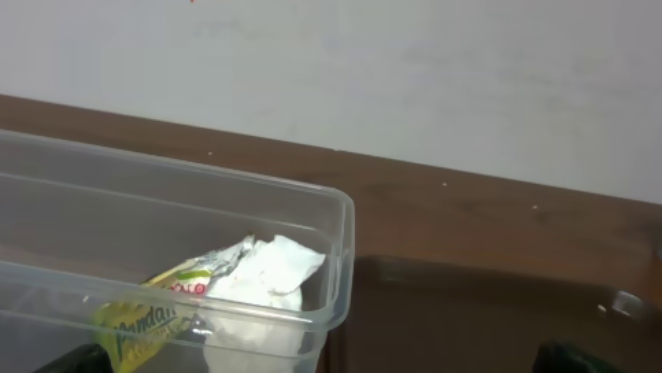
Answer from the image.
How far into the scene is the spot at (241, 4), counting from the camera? Looks like 54.8 cm.
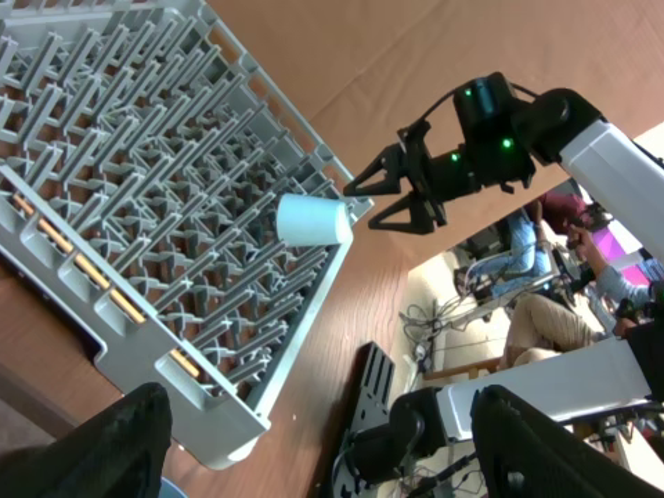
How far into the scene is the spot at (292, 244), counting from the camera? Looks like 60.4 cm.
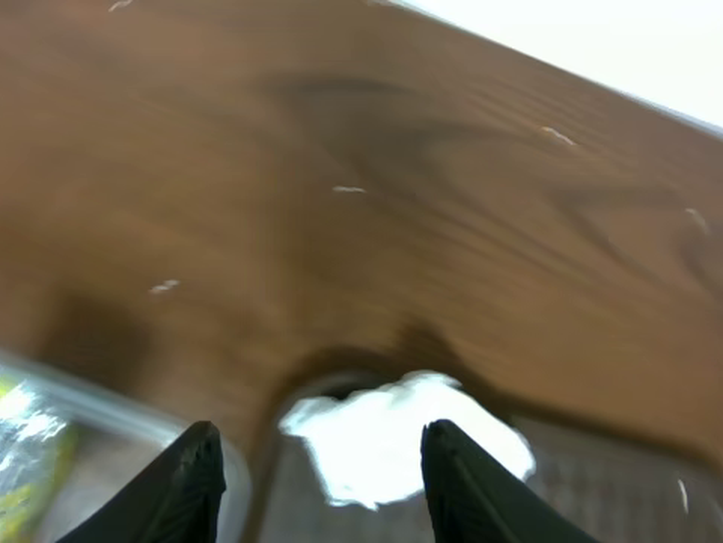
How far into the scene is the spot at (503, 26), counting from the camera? Looks like 34.5 cm.
